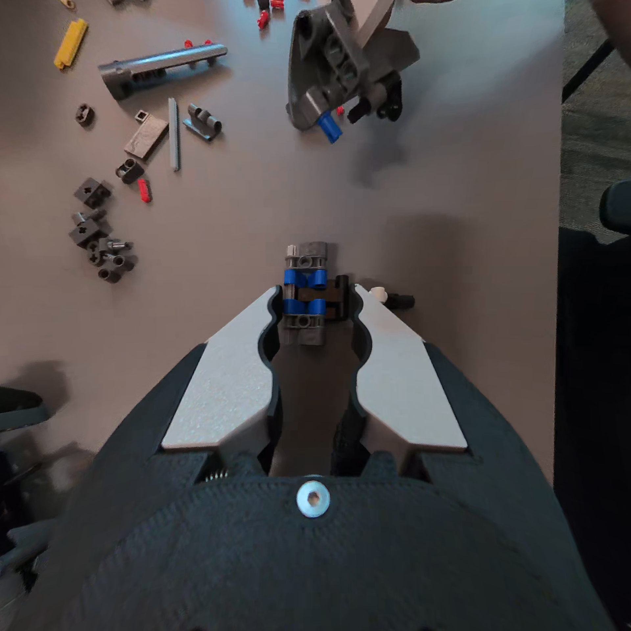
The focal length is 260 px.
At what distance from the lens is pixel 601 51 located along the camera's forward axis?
616mm

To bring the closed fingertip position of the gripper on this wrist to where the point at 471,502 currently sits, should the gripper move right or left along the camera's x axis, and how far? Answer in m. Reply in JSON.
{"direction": "right", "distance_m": 0.031}

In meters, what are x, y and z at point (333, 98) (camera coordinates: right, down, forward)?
(0.006, -0.073, 0.090)

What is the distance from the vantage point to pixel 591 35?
114.6 cm

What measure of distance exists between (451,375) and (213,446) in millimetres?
69

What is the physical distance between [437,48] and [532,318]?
208 mm

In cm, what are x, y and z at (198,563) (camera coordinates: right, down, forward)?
(-1.9, 3.9, 4.2)

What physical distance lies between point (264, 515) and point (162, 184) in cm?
20.0

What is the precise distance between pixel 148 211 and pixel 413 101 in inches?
7.79

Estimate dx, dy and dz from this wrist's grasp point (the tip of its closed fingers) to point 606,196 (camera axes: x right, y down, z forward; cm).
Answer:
(37.3, -13.7, 18.8)

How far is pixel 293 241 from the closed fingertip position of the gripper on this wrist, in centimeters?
3.9

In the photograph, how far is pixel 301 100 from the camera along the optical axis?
0.09 m

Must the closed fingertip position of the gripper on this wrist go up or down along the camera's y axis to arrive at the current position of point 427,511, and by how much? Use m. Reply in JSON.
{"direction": "down", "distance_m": 0.051}

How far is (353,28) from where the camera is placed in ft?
0.30

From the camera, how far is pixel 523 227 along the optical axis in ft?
0.56

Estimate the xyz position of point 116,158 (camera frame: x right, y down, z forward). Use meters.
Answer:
(-0.135, -0.107, 0.179)

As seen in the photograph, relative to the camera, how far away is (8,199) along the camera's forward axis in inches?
6.82

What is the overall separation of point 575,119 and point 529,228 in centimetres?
150.7

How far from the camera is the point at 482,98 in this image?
18.9cm

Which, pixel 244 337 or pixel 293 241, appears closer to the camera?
pixel 244 337

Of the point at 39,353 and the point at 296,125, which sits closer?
the point at 296,125

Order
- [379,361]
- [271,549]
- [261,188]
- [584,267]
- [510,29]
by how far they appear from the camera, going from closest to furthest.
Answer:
[271,549]
[379,361]
[261,188]
[510,29]
[584,267]

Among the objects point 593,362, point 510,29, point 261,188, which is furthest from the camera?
point 593,362

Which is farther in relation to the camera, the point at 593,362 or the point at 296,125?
the point at 593,362

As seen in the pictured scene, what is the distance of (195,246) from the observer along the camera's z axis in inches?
6.59

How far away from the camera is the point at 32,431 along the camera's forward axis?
0.478 ft

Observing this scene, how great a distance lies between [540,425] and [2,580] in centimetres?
24.9
